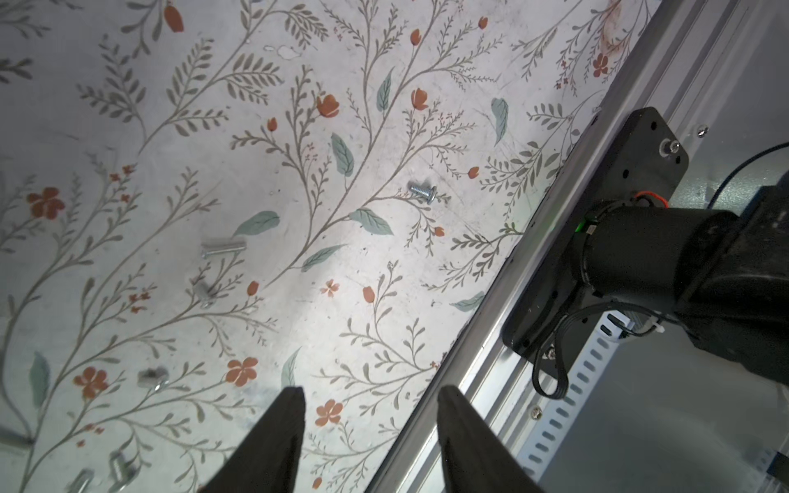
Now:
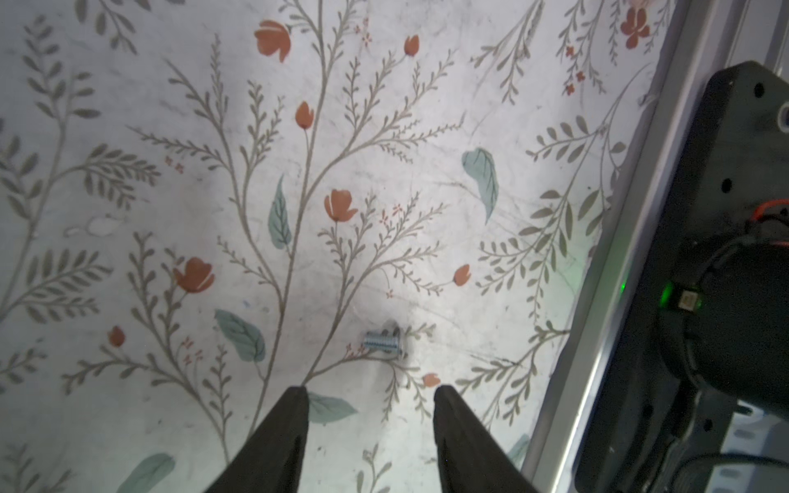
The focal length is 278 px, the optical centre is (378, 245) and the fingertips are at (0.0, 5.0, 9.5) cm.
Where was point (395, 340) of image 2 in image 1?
[429, 194]
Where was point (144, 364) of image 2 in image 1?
[282, 149]
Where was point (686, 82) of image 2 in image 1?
[619, 109]
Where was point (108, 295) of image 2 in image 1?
[276, 96]
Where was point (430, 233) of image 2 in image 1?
[463, 138]
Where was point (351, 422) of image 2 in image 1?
[387, 240]
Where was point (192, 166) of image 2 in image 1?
[347, 39]
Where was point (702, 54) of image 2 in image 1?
[631, 96]
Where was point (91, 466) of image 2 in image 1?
[230, 202]
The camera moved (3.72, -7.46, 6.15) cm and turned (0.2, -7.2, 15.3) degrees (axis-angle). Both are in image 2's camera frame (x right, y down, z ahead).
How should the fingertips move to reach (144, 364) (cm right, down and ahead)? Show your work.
Match in image 1: (282, 149)
Lens distortion: small, but non-square pixels can throw off triangulation
Depth ≈ 9.6 cm
Right of the camera ≈ -8.1 cm
Down from the camera ≈ 3.9 cm
From the fingertips = (right, down, depth) − fingertips = (-8.1, 3.9, 9.6) − (0.0, 5.0, 9.5) = (-8.1, -1.1, 0.1) cm
Between the fingers? no
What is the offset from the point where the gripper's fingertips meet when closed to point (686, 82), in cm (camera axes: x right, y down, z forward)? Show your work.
Match in image 1: (619, 109)
Lens distortion: small
Without the rotation = (619, 109) rotated by (-0.2, 7.2, -15.3) degrees = (634, 23)
Parallax in y = 23 − 82 = -59 px
Pixels from centre = 23 − 245 = -222 px
Depth = (focal length × move down − pixels from centre × move ahead) / parallax = (278 × (-7.46) − (-222) × 6.15) / (-59) = (-2073.88 − (-1365.3)) / (-59) = -708.58 / (-59) = 12.0 cm
Right of the camera ≈ 13.3 cm
Down from the camera ≈ -6.7 cm
From the fingertips = (right, down, depth) − fingertips = (13.3, -6.7, 12.0) − (0.0, 5.0, 9.5) = (13.3, -11.7, 2.5) cm
Between the fingers? no
